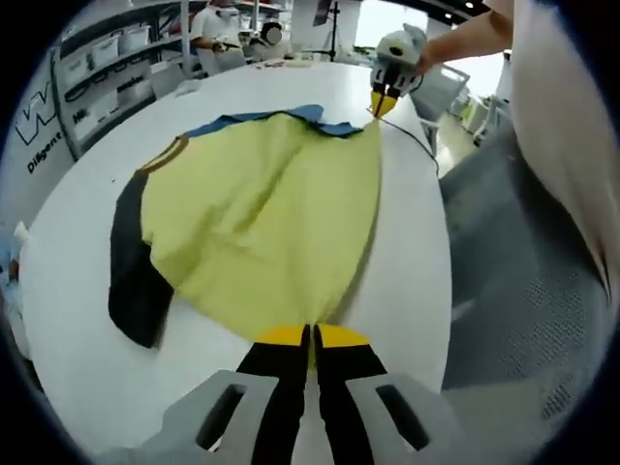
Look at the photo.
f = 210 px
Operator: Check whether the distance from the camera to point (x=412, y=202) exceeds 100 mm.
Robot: Yes.
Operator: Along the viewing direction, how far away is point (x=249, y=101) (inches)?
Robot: 19.1 in.
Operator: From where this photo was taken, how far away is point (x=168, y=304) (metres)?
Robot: 0.151 m.
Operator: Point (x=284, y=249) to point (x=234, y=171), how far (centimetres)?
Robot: 14.3 cm.
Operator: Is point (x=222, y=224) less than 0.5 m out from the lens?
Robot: Yes.
